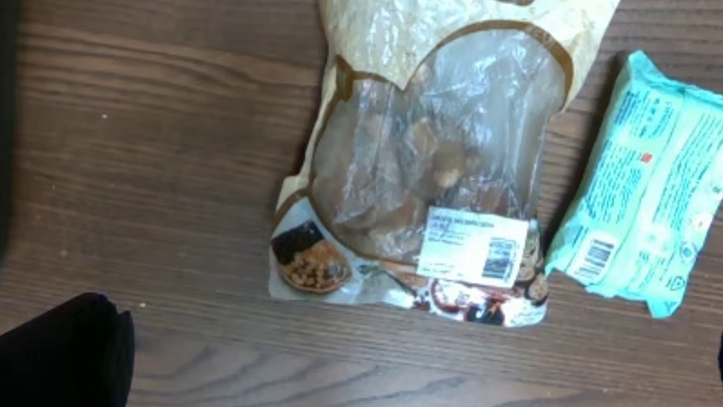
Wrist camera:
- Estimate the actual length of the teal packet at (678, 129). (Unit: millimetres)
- 118 mm.
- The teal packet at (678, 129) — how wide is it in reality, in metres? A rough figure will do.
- 0.07 m.
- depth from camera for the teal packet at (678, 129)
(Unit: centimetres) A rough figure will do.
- 29 cm.
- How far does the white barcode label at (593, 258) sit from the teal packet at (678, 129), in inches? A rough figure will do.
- 3 in.
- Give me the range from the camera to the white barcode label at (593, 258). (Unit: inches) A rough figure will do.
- 12 in.
